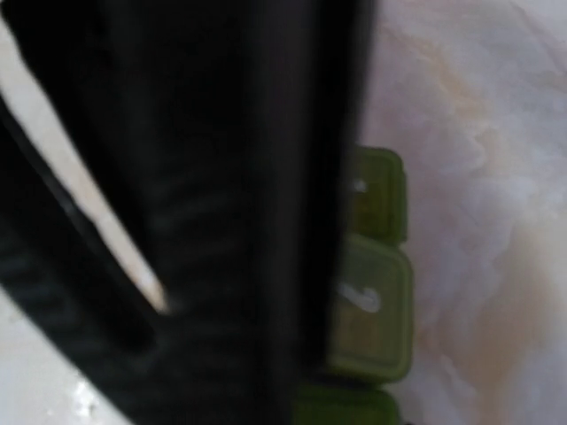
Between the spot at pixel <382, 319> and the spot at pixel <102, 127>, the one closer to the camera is the spot at pixel <102, 127>.
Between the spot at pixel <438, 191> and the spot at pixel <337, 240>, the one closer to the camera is the spot at pixel <337, 240>.
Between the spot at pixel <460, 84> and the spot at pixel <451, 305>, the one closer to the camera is the spot at pixel <451, 305>.
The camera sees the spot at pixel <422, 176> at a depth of 137 millimetres.
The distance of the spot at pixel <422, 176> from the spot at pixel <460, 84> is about 49 millimetres.
